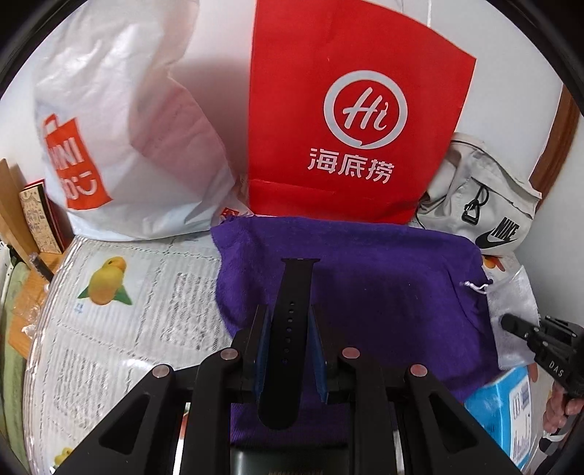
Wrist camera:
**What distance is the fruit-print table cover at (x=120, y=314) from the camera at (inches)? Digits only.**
6.9

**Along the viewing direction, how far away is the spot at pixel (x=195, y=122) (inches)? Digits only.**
6.8

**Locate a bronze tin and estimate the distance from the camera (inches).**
no bronze tin in view

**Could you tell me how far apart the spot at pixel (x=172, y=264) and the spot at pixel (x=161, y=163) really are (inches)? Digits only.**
4.4

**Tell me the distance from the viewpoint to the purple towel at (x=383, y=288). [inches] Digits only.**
9.2

